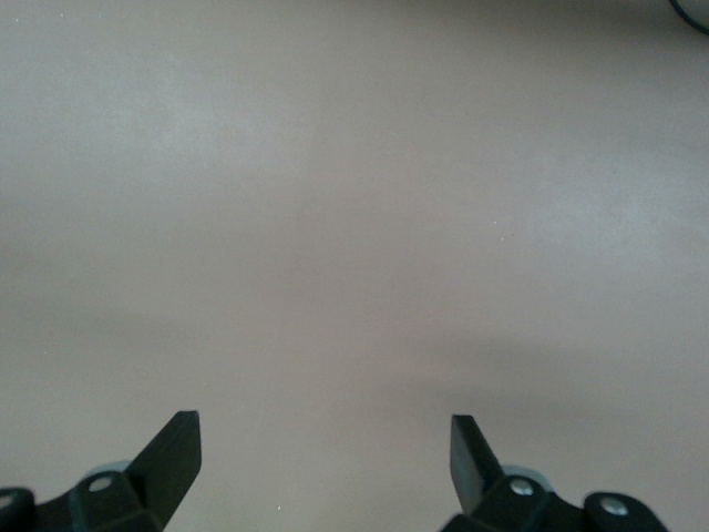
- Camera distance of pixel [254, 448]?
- 59.0 centimetres
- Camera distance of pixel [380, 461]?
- 59.3 centimetres
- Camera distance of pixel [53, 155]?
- 53.6 centimetres
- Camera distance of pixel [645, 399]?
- 57.9 centimetres
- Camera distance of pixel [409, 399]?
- 58.1 centimetres
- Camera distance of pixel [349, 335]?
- 56.9 centimetres
